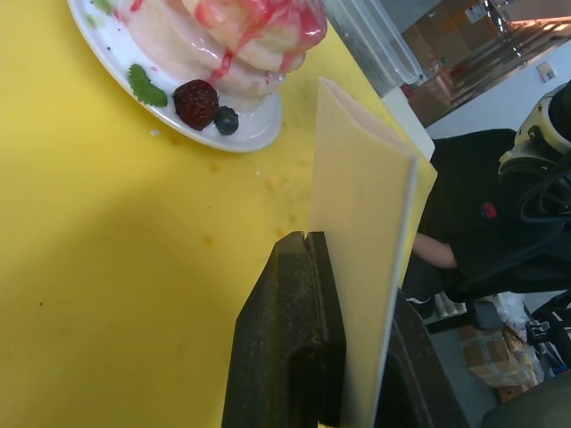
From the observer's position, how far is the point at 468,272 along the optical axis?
0.92m

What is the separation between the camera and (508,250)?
856mm

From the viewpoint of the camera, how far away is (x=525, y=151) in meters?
0.28

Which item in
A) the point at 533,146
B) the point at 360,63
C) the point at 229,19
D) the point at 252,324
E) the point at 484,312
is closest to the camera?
the point at 252,324

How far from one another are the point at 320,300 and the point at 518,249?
0.96 m

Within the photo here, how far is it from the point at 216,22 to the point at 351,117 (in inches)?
3.35

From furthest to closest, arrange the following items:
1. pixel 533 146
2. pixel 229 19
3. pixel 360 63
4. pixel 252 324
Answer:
pixel 360 63, pixel 533 146, pixel 229 19, pixel 252 324

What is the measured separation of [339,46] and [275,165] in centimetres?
22.6

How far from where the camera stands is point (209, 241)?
13.2cm

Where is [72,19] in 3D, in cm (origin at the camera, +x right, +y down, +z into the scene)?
(-8.2, -7.5, 13.4)

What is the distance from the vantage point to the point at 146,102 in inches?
4.97

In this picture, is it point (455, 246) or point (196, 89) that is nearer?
point (196, 89)

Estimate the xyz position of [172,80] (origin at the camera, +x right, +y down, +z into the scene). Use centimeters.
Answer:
(-4.5, -5.3, 13.9)

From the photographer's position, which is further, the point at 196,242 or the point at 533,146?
the point at 533,146

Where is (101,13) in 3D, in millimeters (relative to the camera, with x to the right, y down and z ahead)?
(-68, -74, 128)

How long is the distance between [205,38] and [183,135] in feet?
0.13

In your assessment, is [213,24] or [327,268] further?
[213,24]

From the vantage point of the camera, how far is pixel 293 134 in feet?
0.71

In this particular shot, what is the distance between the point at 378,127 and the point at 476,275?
99.6cm

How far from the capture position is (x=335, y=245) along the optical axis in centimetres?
6.6

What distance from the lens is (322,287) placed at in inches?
2.51

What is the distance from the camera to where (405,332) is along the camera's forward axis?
61 millimetres

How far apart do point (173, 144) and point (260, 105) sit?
5.2 centimetres
